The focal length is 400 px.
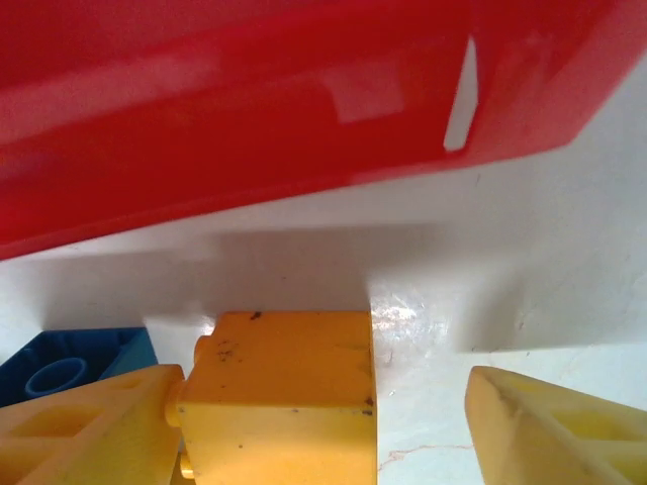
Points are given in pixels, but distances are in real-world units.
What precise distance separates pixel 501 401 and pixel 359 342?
31mm

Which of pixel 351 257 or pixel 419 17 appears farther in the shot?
pixel 351 257

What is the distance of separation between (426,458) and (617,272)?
7.4cm

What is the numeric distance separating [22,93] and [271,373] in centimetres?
7.8

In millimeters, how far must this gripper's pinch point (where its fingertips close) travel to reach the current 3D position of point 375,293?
24

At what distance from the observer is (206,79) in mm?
79

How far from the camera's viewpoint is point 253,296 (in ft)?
0.33

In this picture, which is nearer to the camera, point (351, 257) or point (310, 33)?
point (310, 33)

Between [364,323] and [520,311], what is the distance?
3.8 centimetres

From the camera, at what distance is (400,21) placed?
71 mm

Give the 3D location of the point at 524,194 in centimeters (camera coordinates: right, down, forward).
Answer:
(4.4, -1.0, 8.5)

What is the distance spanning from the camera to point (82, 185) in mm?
91

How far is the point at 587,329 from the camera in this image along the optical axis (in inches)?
3.82

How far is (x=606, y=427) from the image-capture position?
2.73 inches

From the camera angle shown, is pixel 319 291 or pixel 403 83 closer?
pixel 403 83

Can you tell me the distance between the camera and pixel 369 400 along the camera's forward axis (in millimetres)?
73

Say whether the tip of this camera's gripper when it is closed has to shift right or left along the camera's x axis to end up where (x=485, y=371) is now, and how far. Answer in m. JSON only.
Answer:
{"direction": "right", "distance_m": 0.035}

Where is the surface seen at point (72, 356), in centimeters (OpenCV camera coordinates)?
(-6.7, 3.1, 10.6)

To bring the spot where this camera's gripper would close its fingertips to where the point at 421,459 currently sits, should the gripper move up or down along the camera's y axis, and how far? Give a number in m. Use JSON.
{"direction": "down", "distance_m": 0.032}

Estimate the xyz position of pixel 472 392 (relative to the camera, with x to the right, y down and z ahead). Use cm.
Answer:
(3.5, 3.5, 9.1)

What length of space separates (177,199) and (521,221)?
0.08 meters

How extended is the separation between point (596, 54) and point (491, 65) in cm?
1.9

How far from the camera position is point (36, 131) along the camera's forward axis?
0.281ft

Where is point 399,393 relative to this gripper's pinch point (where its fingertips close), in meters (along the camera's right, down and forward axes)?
(0.020, 0.008, 0.015)

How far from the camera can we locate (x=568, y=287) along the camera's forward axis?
0.304ft
